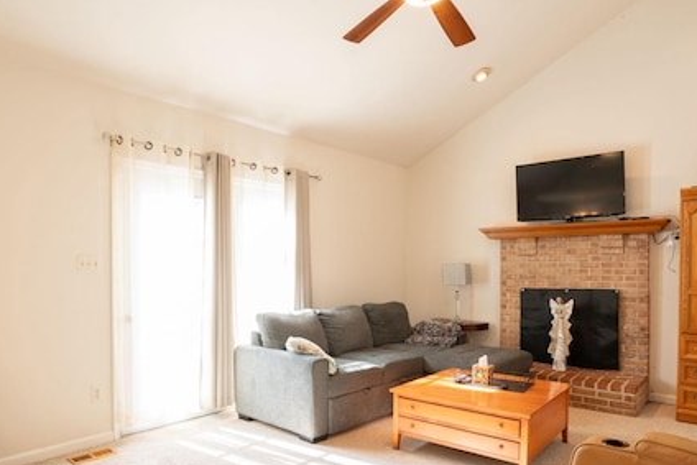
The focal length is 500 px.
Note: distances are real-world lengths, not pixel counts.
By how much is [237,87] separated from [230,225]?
1192 mm

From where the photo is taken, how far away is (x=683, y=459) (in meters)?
1.89

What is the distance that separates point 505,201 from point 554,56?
1613mm

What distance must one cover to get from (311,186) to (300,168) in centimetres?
25

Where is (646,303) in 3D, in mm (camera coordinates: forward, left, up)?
(4989, -2929, -707)

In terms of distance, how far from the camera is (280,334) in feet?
14.3

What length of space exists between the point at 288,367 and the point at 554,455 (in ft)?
6.66

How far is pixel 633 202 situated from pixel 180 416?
189 inches

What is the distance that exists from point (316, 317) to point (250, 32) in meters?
2.56

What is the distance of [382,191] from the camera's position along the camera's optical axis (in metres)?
6.54

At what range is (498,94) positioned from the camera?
5.94 metres

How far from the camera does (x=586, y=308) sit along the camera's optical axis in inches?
208

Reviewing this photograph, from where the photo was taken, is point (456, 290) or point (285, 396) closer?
point (285, 396)

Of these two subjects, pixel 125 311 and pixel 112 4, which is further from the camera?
pixel 125 311

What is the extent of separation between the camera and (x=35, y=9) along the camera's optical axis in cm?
306

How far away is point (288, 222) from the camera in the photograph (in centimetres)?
524

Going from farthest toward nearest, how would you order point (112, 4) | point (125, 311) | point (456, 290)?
point (456, 290), point (125, 311), point (112, 4)

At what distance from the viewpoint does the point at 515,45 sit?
512cm

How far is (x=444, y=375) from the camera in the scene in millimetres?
4099

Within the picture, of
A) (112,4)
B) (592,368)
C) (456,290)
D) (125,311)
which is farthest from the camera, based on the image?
(456,290)

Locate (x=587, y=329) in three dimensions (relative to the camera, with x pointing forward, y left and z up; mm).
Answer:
(5241, -2485, -1021)

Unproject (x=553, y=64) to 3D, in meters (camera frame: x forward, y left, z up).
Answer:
(5.74, -2.24, 1.82)

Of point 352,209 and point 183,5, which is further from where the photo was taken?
point 352,209
